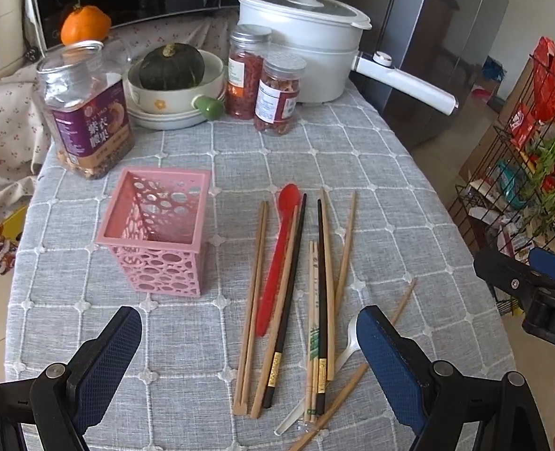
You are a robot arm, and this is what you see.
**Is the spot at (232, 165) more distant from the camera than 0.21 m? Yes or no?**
Yes

